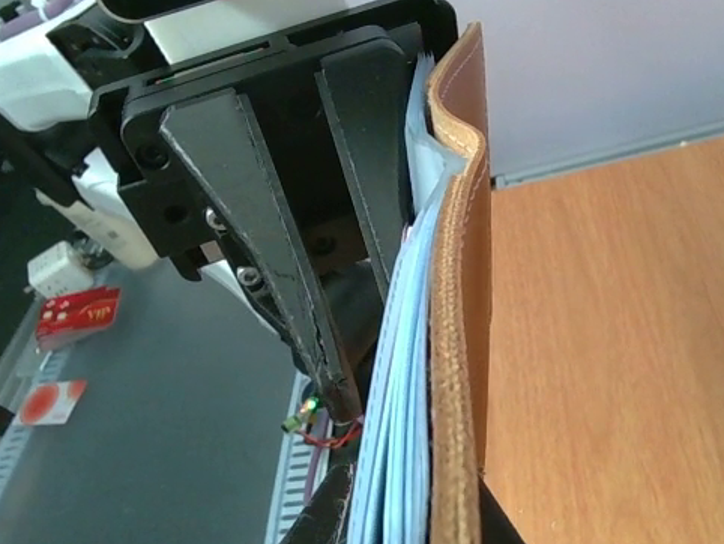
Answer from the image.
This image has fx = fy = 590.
The depth of the spot at 553,507 is 408 mm.
The depth of the spot at 657,18 is 570 mm.
The depth of the spot at 561,418 is 449 mm.
The depth of the spot at 515,173 is 687 mm.
The depth of the spot at 681,80 is 614 mm.
